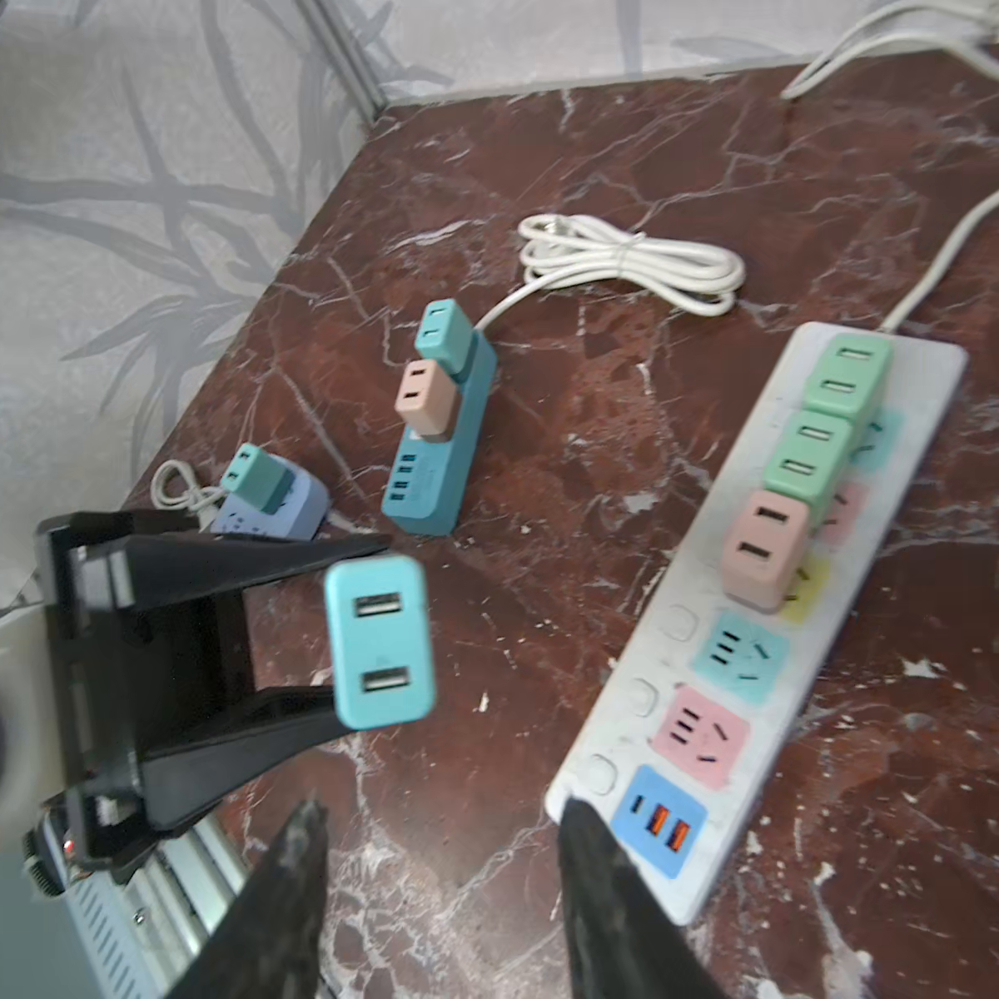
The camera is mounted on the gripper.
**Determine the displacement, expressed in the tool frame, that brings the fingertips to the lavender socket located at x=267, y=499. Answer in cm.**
13.7 cm left / 12.5 cm down / 36.7 cm forward.

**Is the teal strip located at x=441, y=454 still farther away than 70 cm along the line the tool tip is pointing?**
No.

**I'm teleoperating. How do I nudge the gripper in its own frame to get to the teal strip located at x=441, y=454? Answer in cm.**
0.9 cm right / 7.3 cm down / 33.2 cm forward.

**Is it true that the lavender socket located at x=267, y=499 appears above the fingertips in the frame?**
Yes.

